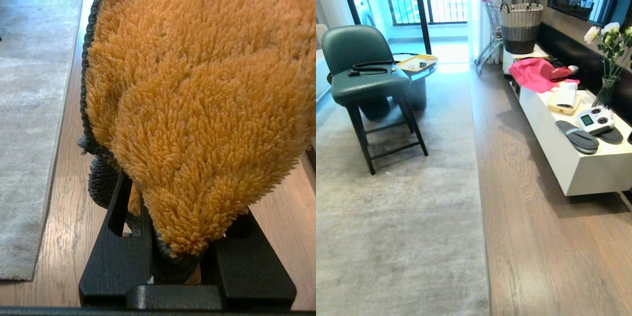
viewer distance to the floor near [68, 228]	84cm.
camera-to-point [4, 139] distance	102cm.
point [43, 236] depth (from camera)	83cm.
